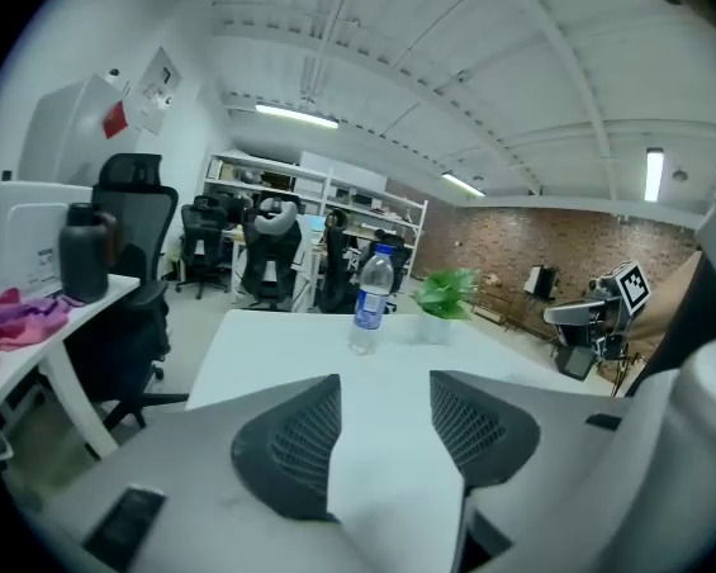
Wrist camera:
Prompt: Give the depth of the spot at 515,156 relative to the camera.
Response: 2.08 meters

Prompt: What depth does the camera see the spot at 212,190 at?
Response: 2.62 meters

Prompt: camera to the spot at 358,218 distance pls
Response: 3.52 meters

